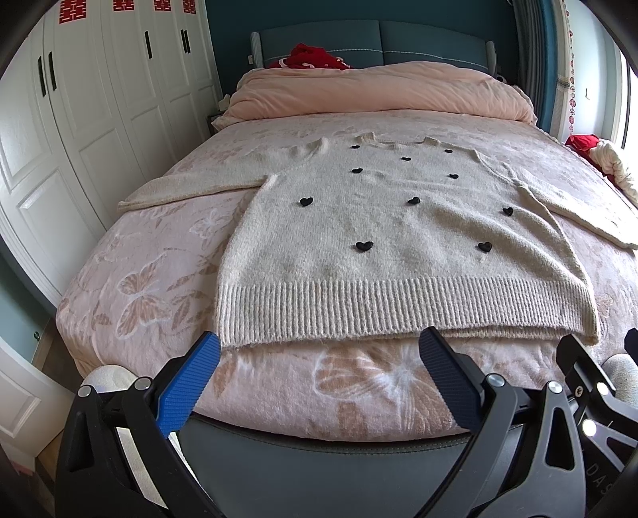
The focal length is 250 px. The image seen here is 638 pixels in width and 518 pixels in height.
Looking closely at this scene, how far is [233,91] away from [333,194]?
1952 mm

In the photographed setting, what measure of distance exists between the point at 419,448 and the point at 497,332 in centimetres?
11.0

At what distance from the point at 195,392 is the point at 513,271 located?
267 mm

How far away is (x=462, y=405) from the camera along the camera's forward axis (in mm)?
61

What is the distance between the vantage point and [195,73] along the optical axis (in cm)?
121.2

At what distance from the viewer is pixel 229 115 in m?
0.886

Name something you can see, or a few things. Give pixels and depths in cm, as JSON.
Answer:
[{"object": "bed", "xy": [132, 287], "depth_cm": 26.8}, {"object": "pink duvet", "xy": [379, 92], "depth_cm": 81.2}]

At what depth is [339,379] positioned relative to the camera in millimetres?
161

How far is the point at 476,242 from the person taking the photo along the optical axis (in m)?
0.225

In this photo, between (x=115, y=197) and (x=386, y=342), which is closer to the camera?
(x=386, y=342)

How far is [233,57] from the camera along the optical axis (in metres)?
1.380

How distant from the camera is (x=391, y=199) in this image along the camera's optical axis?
0.307m

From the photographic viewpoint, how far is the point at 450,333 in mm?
168

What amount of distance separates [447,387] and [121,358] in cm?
30.1

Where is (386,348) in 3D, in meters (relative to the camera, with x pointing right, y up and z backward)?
(0.052, -0.066, -0.175)

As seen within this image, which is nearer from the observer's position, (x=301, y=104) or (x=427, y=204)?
(x=427, y=204)

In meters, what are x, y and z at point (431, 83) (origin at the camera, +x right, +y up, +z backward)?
(0.522, 0.824, -0.830)

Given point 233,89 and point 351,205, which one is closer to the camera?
point 351,205
